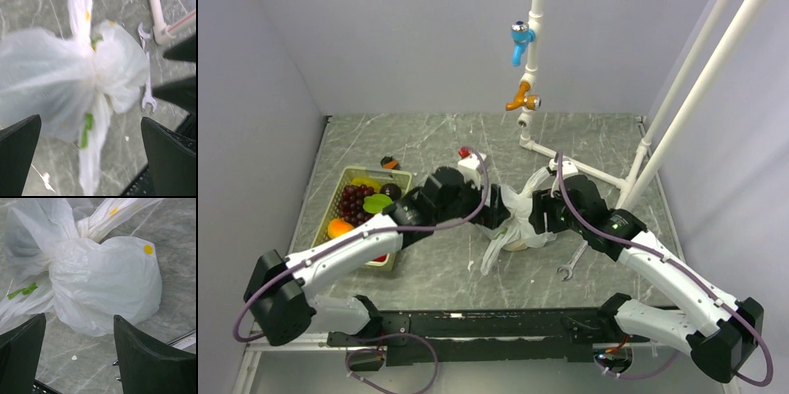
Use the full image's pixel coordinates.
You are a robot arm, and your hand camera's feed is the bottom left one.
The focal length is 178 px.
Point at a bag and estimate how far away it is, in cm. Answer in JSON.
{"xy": [100, 283], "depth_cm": 17.6}
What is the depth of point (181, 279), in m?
0.292
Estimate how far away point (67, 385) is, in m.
0.329
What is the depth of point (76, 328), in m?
0.214
